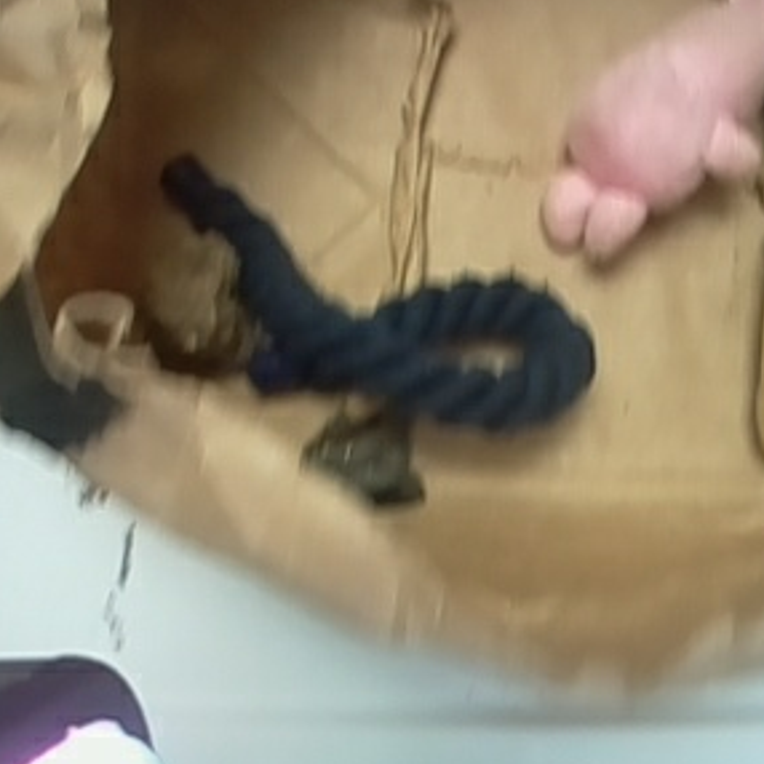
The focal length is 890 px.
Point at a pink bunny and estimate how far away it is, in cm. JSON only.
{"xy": [661, 121], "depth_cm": 22.9}
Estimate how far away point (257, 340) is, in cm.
23.8
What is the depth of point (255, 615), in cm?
26.0
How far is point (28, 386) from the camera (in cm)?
13.7
